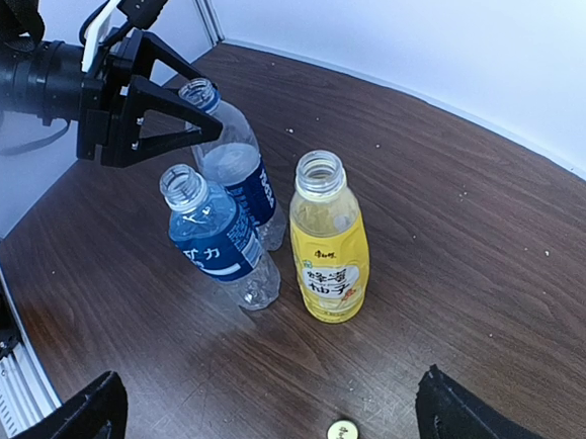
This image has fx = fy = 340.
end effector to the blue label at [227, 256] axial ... 6.6 inches.
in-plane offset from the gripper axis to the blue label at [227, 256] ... 1.3 inches left and 2.0 inches down.
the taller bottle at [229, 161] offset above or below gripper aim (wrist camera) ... 0.4 inches up.
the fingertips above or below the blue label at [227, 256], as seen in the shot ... Below.
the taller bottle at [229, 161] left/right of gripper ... Left.
